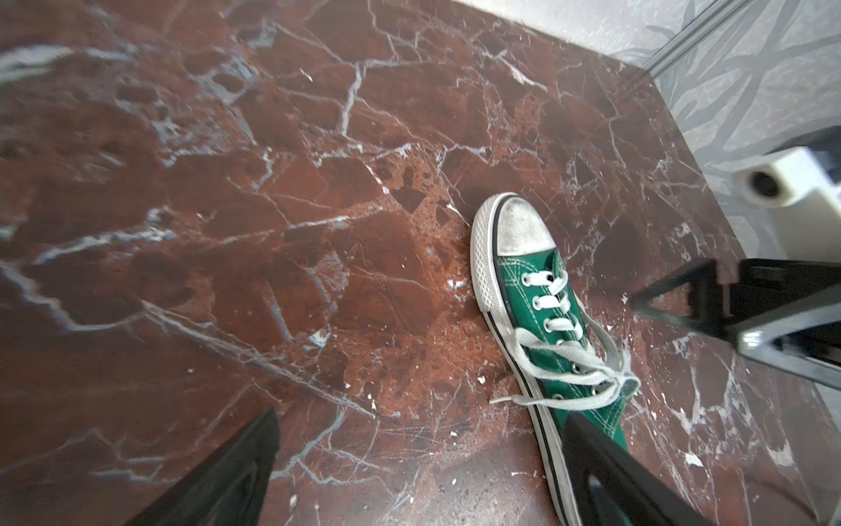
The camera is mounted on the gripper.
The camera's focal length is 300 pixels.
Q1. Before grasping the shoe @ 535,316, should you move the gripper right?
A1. Yep.

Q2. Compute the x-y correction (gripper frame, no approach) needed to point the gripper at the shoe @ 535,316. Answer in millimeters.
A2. Right by 90 millimeters, down by 46 millimeters.

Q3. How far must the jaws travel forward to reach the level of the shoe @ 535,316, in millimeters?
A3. 119 millimeters.

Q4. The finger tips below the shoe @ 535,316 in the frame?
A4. Yep.

